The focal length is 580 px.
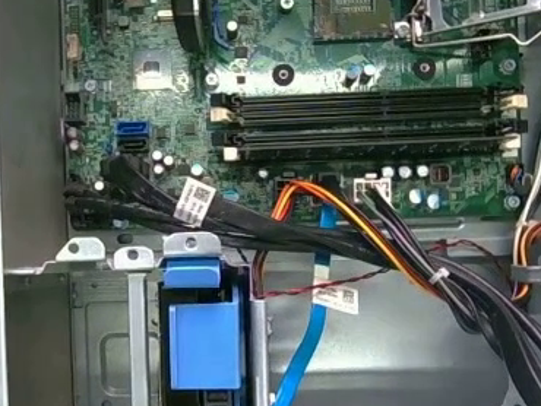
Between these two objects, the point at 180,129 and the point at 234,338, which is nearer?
the point at 234,338

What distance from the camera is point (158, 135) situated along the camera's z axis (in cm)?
31.4

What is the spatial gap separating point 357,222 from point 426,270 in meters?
0.036

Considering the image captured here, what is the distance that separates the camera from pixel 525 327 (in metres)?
0.249

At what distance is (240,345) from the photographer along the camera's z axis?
17.5 cm

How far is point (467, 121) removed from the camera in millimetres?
321

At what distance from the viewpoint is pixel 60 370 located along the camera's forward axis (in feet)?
0.933

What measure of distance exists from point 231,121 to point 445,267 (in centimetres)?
12.8

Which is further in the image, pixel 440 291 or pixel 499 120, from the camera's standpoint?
pixel 499 120

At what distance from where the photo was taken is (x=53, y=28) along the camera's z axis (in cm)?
30.1

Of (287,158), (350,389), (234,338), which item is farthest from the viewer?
(350,389)

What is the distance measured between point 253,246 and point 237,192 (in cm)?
6.5

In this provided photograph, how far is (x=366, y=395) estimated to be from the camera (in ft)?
1.079

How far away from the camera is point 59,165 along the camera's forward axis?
0.291m

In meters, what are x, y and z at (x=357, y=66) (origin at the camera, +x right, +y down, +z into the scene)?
(0.045, -0.072, 0.327)

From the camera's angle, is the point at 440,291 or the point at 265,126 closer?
the point at 440,291

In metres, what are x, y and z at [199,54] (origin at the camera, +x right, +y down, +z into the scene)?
(-0.039, -0.080, 0.323)

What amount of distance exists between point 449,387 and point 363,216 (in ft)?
0.429

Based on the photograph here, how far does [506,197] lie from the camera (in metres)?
0.325

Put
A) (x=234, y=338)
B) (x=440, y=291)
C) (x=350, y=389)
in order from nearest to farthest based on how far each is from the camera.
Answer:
(x=234, y=338)
(x=440, y=291)
(x=350, y=389)

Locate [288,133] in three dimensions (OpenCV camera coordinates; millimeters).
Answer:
(9, -35, 310)

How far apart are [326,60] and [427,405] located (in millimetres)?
199

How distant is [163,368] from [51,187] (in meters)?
0.135
